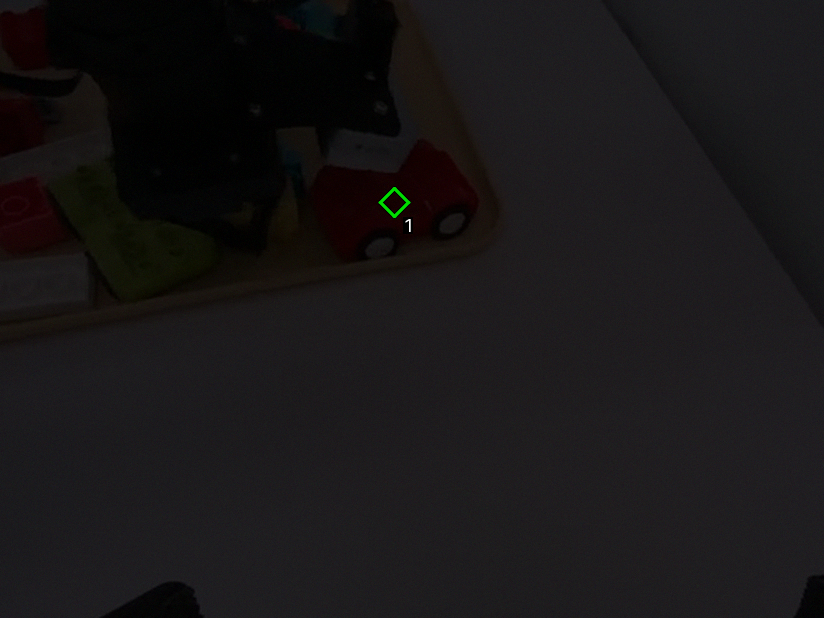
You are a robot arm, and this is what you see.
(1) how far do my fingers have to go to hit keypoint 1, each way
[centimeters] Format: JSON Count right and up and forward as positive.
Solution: {"right_cm": -6.2, "up_cm": 0.9, "forward_cm": 30.4}
